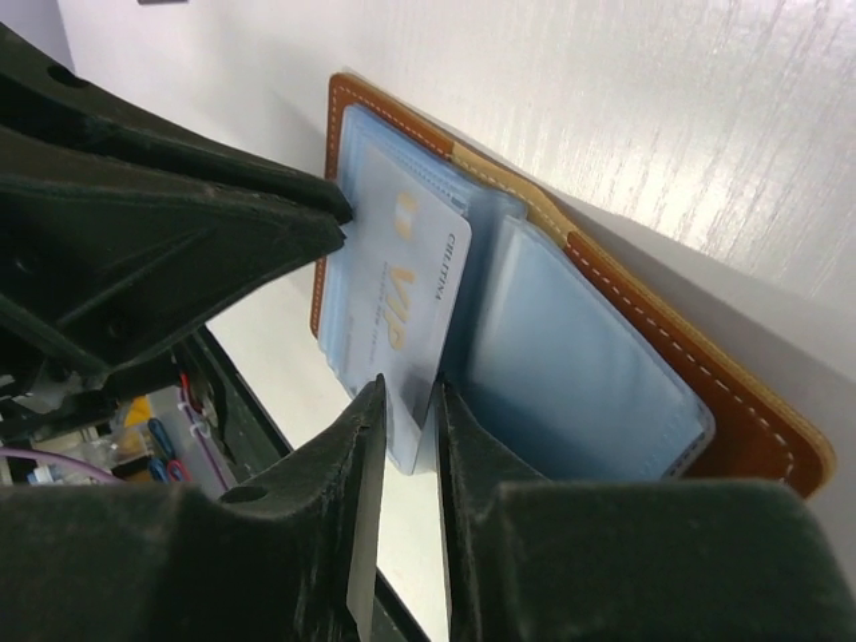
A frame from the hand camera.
Measured from the fingertips, the card holder located at <763, 440> is 8.7 centimetres away.
